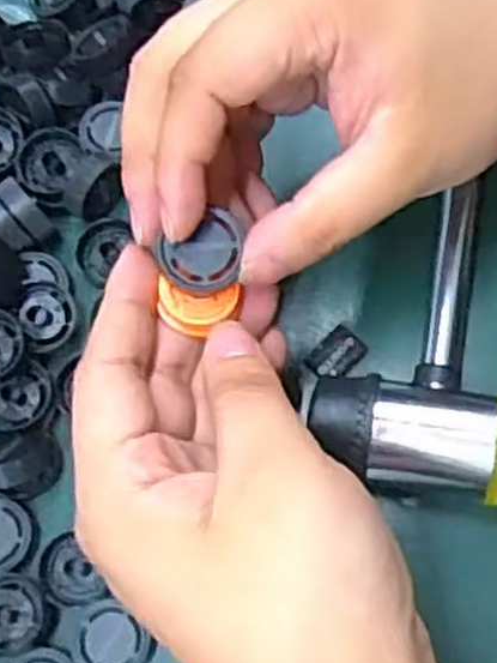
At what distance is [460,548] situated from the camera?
0.303 m

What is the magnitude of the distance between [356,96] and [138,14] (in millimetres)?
141

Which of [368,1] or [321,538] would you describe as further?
[368,1]

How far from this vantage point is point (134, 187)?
26.5cm

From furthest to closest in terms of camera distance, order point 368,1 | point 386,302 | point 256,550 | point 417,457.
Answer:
point 386,302 → point 417,457 → point 368,1 → point 256,550

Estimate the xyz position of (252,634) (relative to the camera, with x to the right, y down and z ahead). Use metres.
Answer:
(0.001, 0.069, 0.215)

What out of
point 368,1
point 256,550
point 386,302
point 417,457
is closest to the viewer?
point 256,550

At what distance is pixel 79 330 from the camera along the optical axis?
1.116 feet

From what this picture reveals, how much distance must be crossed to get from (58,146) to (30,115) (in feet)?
0.050

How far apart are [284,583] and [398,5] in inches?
5.94

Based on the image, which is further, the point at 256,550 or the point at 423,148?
the point at 423,148

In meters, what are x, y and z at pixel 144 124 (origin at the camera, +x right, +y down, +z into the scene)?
(-0.029, -0.058, 0.261)

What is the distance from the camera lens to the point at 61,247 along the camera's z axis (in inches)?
13.64

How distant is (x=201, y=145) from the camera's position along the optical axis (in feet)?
0.804

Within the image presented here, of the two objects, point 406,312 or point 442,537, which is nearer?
point 442,537

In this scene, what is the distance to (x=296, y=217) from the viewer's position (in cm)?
25.5

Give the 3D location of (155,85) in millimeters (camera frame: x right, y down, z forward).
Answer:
(-26, -69, 260)

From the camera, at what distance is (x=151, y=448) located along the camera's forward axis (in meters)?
0.244

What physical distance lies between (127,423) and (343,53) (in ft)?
0.369

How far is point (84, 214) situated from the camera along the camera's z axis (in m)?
0.348

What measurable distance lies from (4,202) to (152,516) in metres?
0.154

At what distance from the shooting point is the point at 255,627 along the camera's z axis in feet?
0.705
